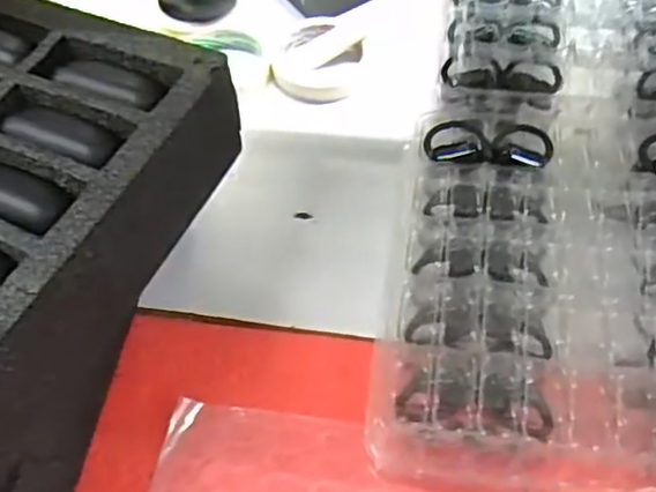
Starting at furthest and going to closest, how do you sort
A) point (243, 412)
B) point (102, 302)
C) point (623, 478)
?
point (243, 412) > point (102, 302) > point (623, 478)

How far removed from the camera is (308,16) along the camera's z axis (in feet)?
2.272

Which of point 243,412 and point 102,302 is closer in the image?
point 102,302

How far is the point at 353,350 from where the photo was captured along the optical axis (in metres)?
0.477

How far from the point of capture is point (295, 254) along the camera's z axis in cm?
54.1

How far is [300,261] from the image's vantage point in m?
0.536

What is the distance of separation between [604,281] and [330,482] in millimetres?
210

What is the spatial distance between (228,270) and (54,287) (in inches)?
7.93

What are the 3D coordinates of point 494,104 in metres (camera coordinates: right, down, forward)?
(0.136, -0.115, 0.569)

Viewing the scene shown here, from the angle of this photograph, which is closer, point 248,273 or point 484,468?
point 484,468

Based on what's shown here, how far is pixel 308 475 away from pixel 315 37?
0.422 m

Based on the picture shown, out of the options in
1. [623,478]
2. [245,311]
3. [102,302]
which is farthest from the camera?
[245,311]

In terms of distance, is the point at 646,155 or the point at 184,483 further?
the point at 646,155

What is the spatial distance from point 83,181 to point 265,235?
19.5cm

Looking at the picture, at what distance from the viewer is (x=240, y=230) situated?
0.562m

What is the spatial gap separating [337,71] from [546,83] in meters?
0.207

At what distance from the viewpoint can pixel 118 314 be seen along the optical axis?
1.446 feet

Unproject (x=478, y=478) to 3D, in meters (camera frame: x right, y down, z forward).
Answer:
(0.082, 0.127, 0.381)

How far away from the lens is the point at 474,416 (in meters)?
0.382

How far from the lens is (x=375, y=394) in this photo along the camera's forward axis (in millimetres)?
409

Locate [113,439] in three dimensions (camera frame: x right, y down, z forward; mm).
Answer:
(-139, 125, 451)

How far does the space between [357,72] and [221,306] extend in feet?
0.887

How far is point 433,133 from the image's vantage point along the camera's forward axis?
51.0 centimetres
